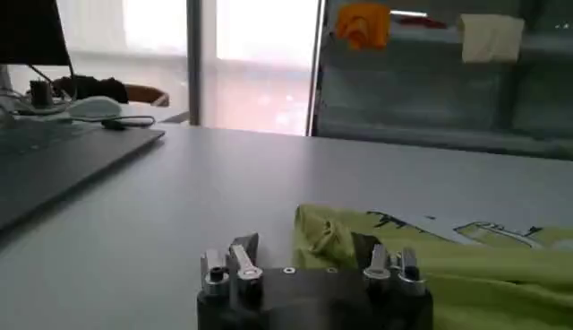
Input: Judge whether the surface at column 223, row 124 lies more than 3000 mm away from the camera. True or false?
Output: False.
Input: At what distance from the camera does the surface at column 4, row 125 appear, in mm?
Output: 451 mm.
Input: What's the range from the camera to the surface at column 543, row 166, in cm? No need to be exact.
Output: 55 cm.
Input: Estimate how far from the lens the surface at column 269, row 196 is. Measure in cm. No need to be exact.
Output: 32 cm.
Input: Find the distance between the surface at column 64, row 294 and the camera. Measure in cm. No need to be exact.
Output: 17 cm.
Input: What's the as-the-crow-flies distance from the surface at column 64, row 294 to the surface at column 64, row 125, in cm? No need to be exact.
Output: 42 cm.
